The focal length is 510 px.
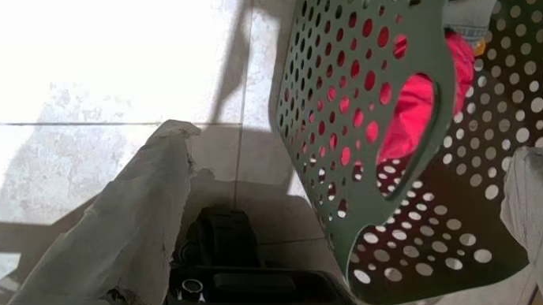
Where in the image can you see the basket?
[353, 35]

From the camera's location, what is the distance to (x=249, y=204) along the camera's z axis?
803mm

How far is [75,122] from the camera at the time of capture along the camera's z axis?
67.5cm

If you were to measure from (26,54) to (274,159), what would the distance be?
1.159 ft

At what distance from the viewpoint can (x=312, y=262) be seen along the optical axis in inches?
34.79

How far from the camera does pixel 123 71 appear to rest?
0.669 m

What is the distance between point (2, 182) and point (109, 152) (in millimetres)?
136

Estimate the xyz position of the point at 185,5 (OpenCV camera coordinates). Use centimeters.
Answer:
(-10.6, -18.3, 66.3)

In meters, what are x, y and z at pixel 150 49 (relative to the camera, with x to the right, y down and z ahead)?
(-0.152, -0.130, 0.669)

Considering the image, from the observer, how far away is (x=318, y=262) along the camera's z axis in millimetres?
887

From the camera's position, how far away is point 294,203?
0.828 m

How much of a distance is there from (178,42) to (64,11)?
13.5 centimetres

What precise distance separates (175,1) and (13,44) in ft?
0.635

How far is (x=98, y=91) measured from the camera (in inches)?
26.32

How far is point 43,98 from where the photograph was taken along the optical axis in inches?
25.66
